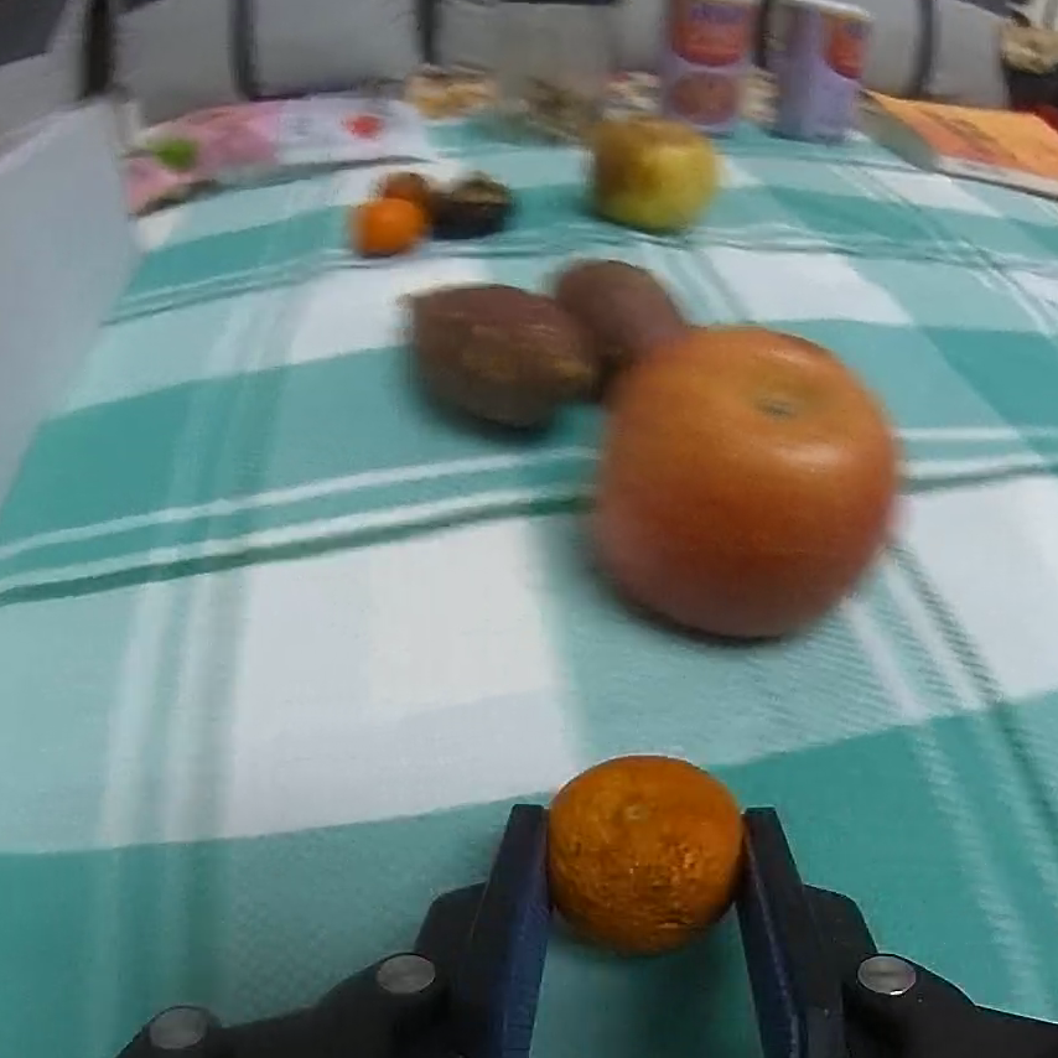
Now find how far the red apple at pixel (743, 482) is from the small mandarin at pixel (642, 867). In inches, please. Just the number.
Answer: 2.9
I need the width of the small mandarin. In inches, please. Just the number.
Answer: 1.1
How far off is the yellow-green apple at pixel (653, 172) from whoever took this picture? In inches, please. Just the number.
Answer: 11.6
